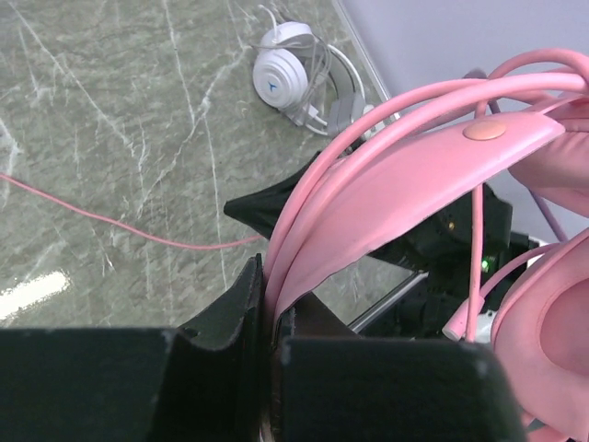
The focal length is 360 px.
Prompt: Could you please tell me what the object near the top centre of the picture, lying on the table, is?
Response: A pair of headphones

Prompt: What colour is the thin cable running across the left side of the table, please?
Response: Pink

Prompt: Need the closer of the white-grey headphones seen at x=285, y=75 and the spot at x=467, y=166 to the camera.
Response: the spot at x=467, y=166

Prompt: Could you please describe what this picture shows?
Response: A black gripper is holding a pair of pink headphones above a grey-green marbled surface, where a pair of white and grey headphones is lying, with another black robotic gripper visible behind.

